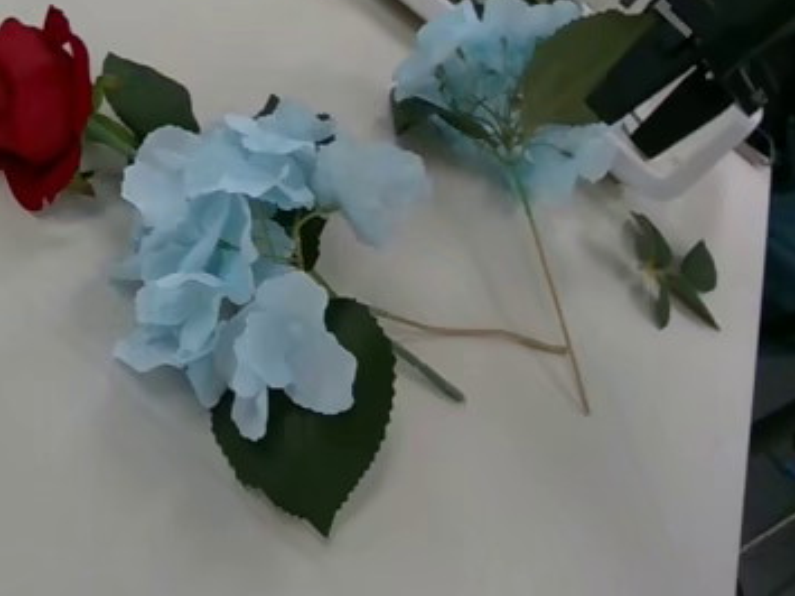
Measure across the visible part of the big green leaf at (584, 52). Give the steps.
Physical size ≈ 8.5 cm
Opposite edges: (543, 125), (607, 13)
Size in pixels = sqrt((607 - 543)^2 + (125 - 13)^2) = 129 px
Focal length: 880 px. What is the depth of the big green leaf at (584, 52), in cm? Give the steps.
Depth = focal length * physical size / size in pixels = 880 * 8.5 / 129 = 58.0 cm
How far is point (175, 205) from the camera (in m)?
0.398
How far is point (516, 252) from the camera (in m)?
0.619
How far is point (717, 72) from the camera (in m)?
0.480
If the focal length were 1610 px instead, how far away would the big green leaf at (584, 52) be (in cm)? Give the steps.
Depth = focal length * physical size / size in pixels = 1610 * 8.5 / 129 = 106.1 cm
